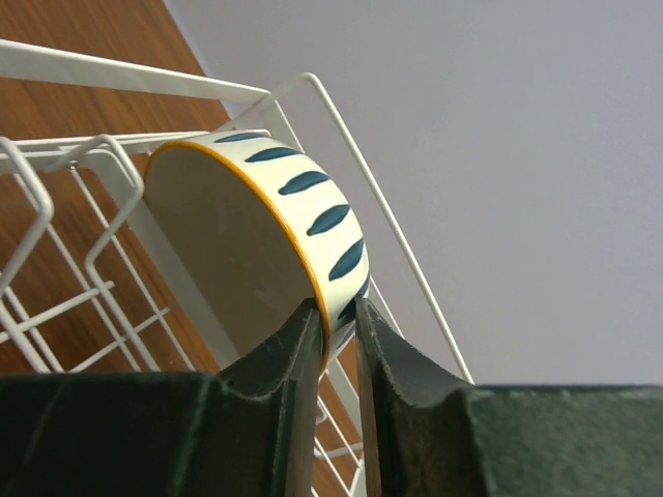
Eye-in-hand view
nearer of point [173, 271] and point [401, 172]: Point [173, 271].
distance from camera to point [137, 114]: 307mm.
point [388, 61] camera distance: 394mm.
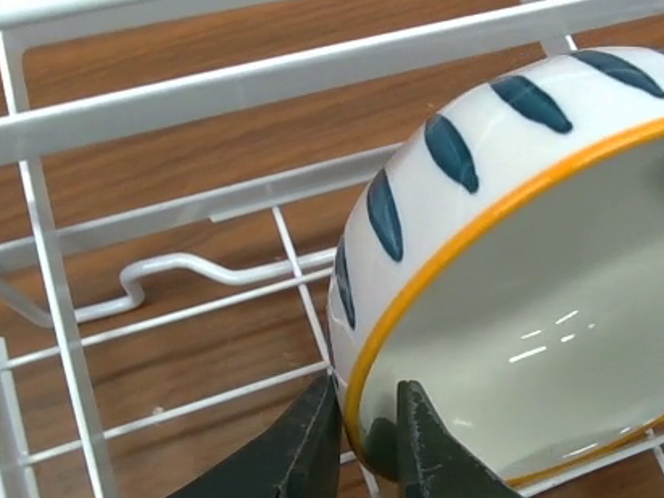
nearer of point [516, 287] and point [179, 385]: Point [516, 287].
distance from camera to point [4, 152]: 131mm.
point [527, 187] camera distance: 93mm.
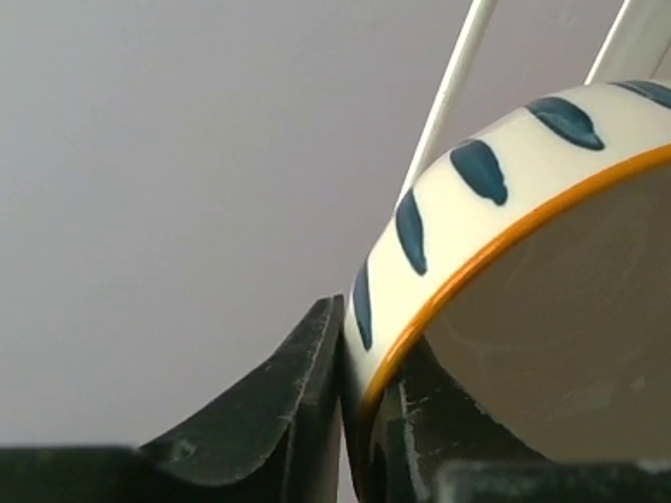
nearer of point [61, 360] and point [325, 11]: Point [325, 11].
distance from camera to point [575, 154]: 94mm.
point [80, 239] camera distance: 418mm.
